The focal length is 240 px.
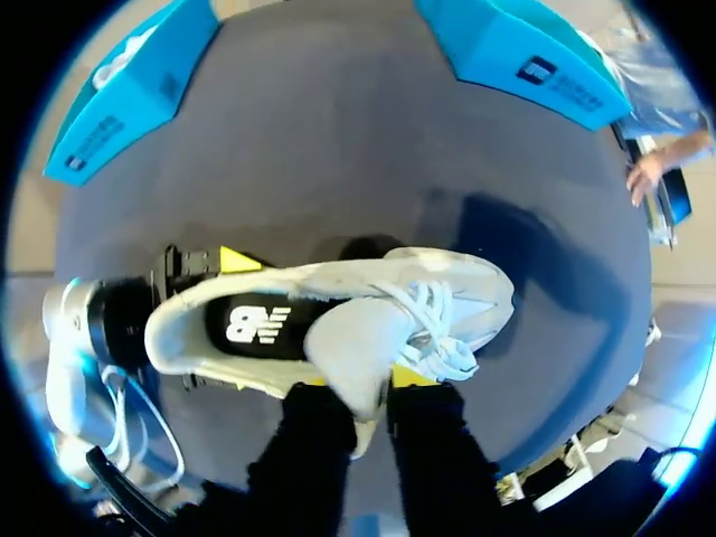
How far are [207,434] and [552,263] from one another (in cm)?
51.9

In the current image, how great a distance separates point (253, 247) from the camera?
0.685ft

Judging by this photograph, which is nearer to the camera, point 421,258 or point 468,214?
point 421,258

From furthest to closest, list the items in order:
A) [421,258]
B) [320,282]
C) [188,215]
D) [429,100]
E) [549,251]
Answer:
[549,251]
[429,100]
[188,215]
[421,258]
[320,282]

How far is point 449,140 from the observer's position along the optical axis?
22.6cm

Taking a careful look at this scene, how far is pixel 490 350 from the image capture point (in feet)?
0.779

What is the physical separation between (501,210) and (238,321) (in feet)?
0.952

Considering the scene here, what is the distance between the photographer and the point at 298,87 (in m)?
0.206

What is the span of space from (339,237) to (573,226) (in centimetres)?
33.1

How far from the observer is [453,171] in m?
0.227

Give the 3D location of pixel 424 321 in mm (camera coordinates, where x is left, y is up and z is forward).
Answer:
(-29, -26, 129)

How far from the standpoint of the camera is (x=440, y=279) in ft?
0.529

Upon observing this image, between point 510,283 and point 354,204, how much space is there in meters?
0.162

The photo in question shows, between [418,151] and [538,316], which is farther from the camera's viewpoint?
[538,316]

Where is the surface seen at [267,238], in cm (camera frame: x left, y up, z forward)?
(10.2, 3.5, 21.0)

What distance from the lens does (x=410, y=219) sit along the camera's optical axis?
22.4cm

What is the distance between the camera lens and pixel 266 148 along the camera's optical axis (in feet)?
0.676
